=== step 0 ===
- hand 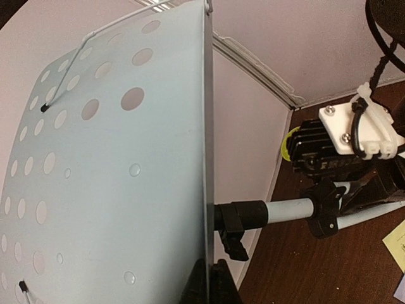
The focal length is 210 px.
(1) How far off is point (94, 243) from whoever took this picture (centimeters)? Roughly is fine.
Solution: Approximately 11 centimeters.
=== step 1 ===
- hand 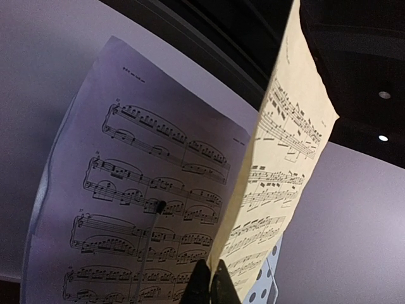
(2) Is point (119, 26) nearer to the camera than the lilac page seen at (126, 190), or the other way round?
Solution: The lilac page seen at (126, 190).
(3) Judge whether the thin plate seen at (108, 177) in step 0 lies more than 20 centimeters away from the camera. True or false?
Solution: False.
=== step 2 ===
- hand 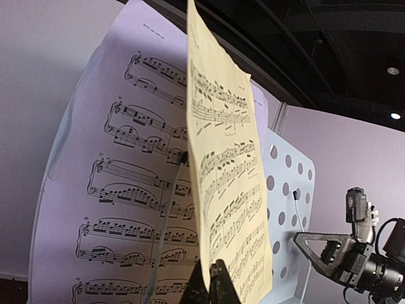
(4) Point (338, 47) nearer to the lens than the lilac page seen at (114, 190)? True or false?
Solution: False.
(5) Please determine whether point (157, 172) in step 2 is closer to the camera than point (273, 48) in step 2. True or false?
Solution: True.
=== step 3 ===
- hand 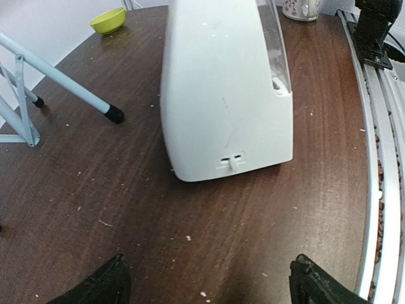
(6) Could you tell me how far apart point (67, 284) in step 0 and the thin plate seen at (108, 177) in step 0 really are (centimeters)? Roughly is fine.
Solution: Approximately 8 centimeters.
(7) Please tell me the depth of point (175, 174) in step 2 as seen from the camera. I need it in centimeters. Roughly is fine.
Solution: Approximately 19 centimeters.
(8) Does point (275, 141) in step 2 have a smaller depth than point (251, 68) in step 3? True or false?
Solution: False.
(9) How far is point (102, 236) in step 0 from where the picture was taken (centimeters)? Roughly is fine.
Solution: Approximately 11 centimeters.
